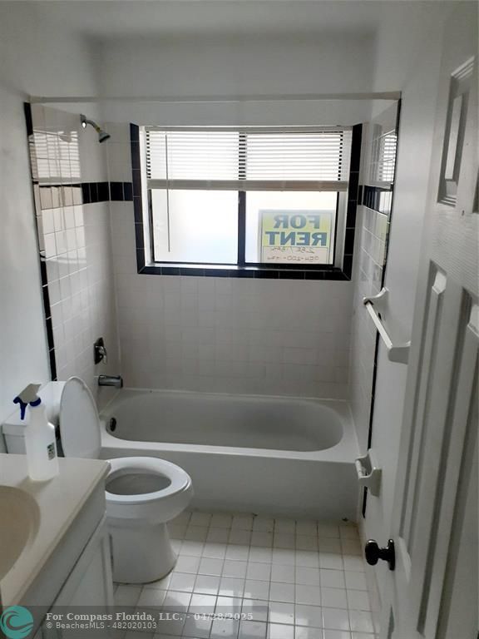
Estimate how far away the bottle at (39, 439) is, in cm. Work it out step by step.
Opposite edges: (28, 384), (47, 481)
Physical size: about 30.5 cm
Size in pixels = sqrt((47 - 28)^2 + (481 - 384)^2) = 99 px
Focal length: about 500 px
Distance = focal length * physical size / size in pixels = 500 * 30.5 / 99 = 154.0 cm
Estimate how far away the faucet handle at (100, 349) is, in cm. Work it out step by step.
Opposite edges: (99, 337), (100, 363)
Physical size: about 15.3 cm
Size in pixels = sqrt((100 - 99)^2 + (363 - 337)^2) = 26 px
Distance = focal length * physical size / size in pixels = 500 * 15.3 / 26 = 294.2 cm
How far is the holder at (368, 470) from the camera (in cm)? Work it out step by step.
Opposite edges: (357, 458), (379, 496)
Physical size: about 17.8 cm
Size in pixels = sqrt((379 - 357)^2 + (496 - 458)^2) = 44 px
Distance = focal length * physical size / size in pixels = 500 * 17.8 / 44 = 202.3 cm
